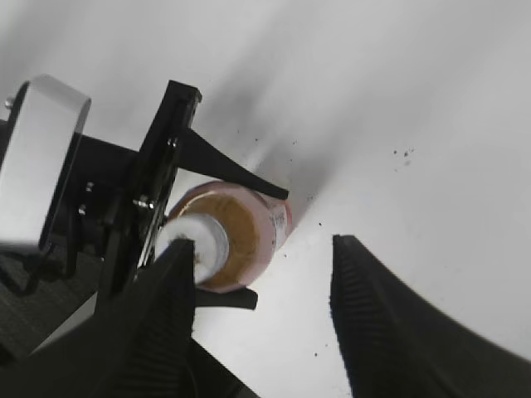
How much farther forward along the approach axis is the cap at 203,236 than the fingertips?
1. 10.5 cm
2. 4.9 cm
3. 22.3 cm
2.
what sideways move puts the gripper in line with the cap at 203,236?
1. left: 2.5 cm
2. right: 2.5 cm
1.
